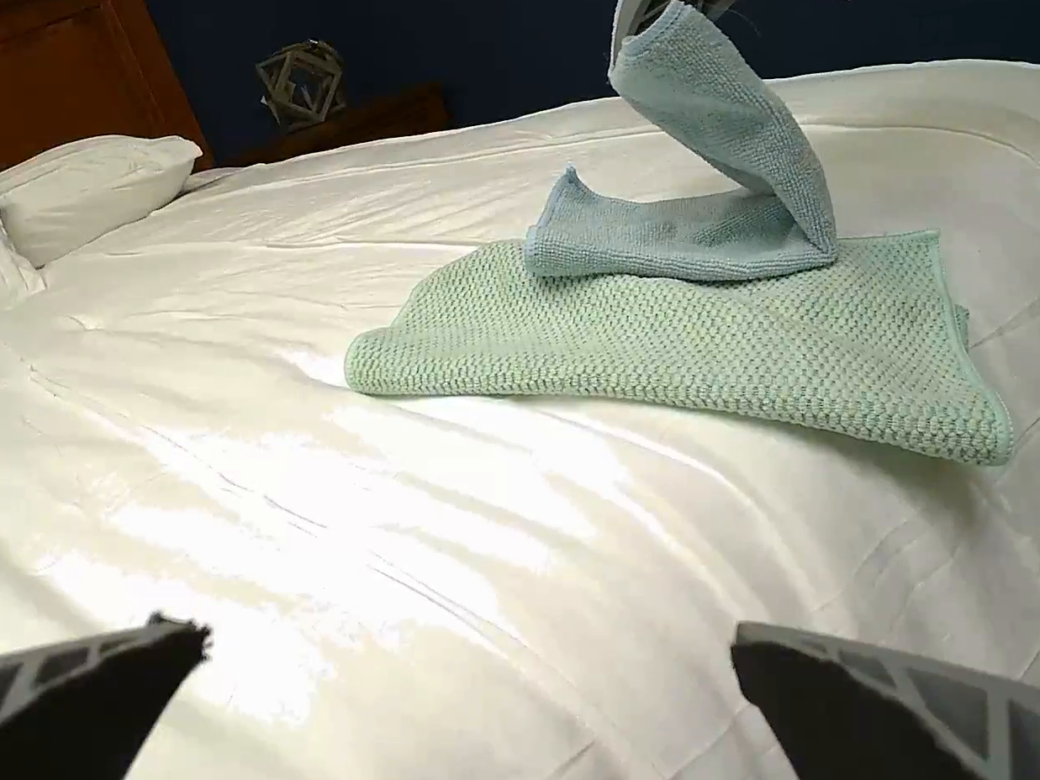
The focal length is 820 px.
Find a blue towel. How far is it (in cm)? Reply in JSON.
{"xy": [681, 74], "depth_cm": 34.5}
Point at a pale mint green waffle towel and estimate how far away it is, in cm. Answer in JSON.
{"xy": [852, 345], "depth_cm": 32.3}
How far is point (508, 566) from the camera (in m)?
0.27
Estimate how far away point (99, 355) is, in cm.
62.4
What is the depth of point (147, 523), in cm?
34.3
